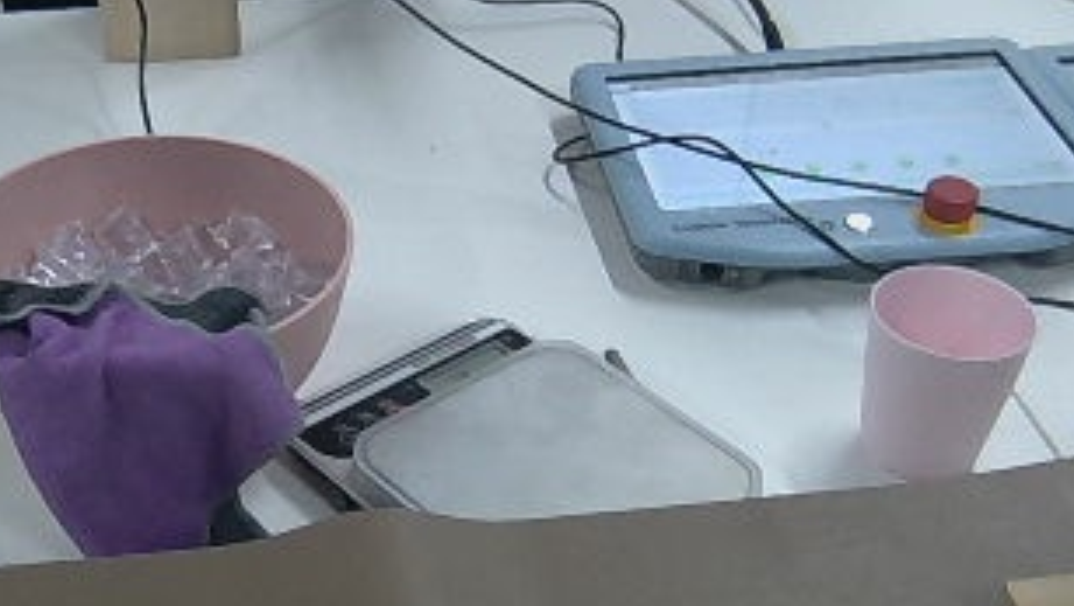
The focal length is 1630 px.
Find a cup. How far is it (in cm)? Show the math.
Position in the image: (953, 327)
Endpoints: (864, 365), (1017, 379)
Span in pixels = √((1017 − 864)² + (379 − 365)²) = 154 px
True span ≈ 6.7 cm
Depth = focal length × true span / span in pixels = 1630 × 6.7 / 154 = 70.9 cm
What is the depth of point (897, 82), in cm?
103.4
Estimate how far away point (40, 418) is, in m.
0.69
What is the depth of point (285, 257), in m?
0.82
